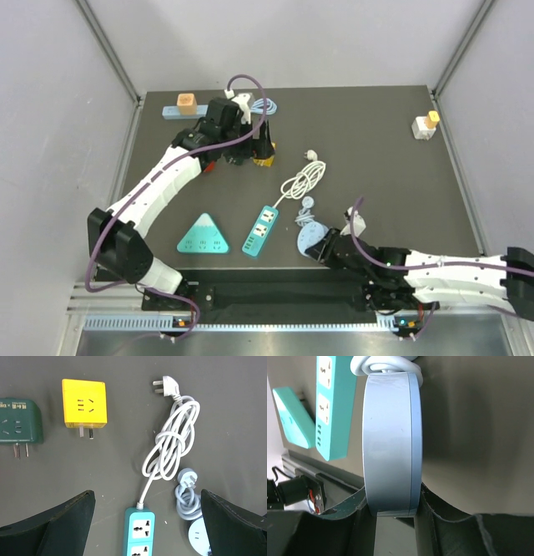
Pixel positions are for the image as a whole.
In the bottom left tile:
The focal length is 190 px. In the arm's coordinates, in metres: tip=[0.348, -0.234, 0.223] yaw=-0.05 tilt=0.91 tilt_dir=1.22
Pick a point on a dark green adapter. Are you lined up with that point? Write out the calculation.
Dark green adapter: at (14, 420)
Spot straight below the gripper: (109, 479)
Gap right in the image ≈ -0.128 m
Gap up in the image ≈ 0.083 m
Image right, in the arm's axes = (cos(yaw), sin(yaw)) = (cos(-0.05), sin(-0.05)) = (0.999, -0.050)
Image up, in the arm's axes = (-sin(yaw), cos(yaw)) = (0.050, 0.999)
Move = gap right × image right + gap up × image up = -0.128 × (0.999, -0.050) + 0.083 × (0.050, 0.999) = (-0.124, 0.089) m
New position = tip + move = (0.348, -0.234) + (-0.124, 0.089) = (0.224, -0.145) m
Length of the move = √((-0.124)² + 0.089²) = 0.153 m
Lined up (within 0.02 m)? 0.153 ≥ 0.02, so no
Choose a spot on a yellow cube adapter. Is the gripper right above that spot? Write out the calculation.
Yellow cube adapter: at (84, 402)
Spot straight below the gripper: (109, 479)
Gap right in the image ≈ -0.043 m
Gap up in the image ≈ 0.114 m
Image right, in the arm's axes = (cos(yaw), sin(yaw)) = (cos(-0.05), sin(-0.05)) = (0.999, -0.050)
Image up, in the arm's axes = (-sin(yaw), cos(yaw)) = (0.050, 0.999)
Move = gap right × image right + gap up × image up = -0.043 × (0.999, -0.050) + 0.114 × (0.050, 0.999) = (-0.037, 0.116) m
New position = tip + move = (0.348, -0.234) + (-0.037, 0.116) = (0.311, -0.118) m
Length of the move = √((-0.037)² + 0.116²) = 0.122 m
Lined up (within 0.02 m)? 0.122 ≥ 0.02, so no
